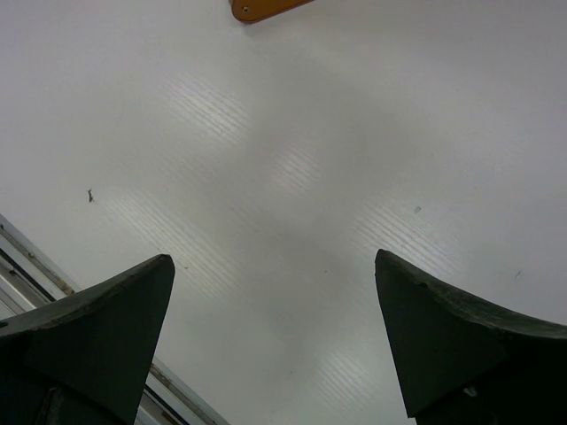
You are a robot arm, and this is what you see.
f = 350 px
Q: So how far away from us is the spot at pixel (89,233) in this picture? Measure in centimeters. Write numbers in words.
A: thirty-two centimetres
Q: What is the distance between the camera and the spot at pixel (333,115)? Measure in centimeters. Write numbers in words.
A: thirty centimetres
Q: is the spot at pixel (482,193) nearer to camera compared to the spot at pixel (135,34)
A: yes
